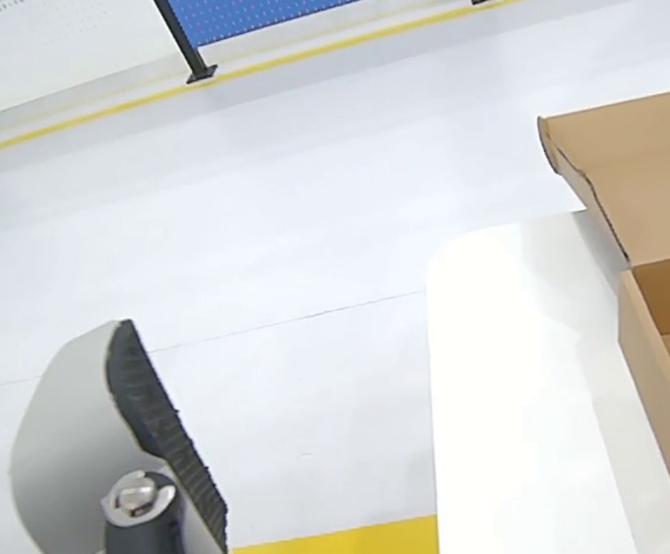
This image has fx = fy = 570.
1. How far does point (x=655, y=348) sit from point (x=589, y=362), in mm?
96 millimeters
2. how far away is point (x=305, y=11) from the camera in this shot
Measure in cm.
300.1 centimeters
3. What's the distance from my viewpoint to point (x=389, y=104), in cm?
230.4 centimeters
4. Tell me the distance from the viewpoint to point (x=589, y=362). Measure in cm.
36.6 centimeters
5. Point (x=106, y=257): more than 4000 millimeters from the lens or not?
No
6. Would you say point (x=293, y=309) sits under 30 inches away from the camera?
No
